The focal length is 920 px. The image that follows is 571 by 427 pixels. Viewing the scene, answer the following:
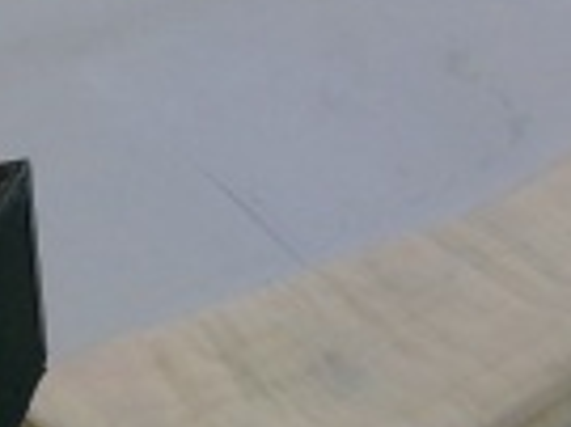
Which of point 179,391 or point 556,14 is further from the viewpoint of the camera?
point 556,14

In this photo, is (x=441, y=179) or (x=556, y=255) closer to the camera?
(x=556, y=255)

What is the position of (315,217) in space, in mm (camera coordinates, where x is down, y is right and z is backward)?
(1, 10, -299)

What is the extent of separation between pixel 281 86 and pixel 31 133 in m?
0.097

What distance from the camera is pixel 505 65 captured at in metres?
0.388

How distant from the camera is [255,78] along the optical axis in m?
0.353

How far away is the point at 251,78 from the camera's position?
35.2 centimetres

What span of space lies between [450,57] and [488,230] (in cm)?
12.9

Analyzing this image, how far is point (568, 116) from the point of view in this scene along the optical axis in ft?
1.201

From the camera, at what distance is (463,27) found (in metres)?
0.408

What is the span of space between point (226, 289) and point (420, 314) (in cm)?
5.8

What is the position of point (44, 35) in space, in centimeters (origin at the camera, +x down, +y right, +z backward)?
(-6.9, -9.3, -35.2)

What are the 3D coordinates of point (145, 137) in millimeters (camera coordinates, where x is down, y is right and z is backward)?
(-26, -48, -316)

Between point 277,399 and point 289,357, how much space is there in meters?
0.013

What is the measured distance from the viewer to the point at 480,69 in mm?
383

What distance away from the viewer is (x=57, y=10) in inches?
14.42

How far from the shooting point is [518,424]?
0.229 meters

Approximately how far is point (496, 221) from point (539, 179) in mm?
31

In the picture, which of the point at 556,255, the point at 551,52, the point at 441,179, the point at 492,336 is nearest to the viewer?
the point at 492,336

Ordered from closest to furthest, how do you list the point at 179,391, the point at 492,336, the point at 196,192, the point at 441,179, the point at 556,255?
the point at 179,391 → the point at 492,336 → the point at 556,255 → the point at 196,192 → the point at 441,179

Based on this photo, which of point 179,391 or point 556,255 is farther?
point 556,255

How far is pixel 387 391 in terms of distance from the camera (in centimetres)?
22.9
